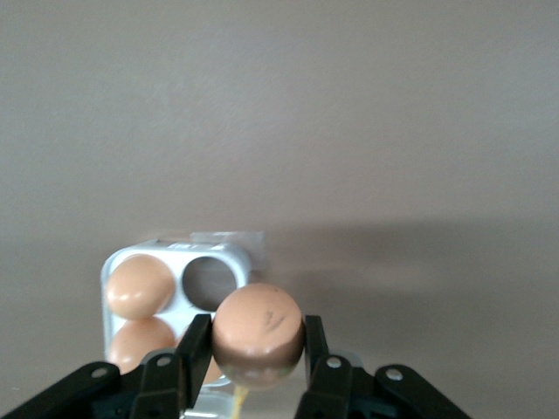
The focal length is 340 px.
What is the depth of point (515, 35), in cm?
24.0
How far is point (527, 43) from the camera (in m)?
0.240
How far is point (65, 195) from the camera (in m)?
0.269
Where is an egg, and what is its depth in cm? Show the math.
Position in the image: (141, 285)
Edges: (117, 267), (160, 309)
Apparent span = √((160 − 117)² + (309 − 267)²) = 60 px
Actual span ≈ 4.0 cm
Depth = focal length × actual span / apparent span = 340 × 4.0 / 60 = 22.7 cm
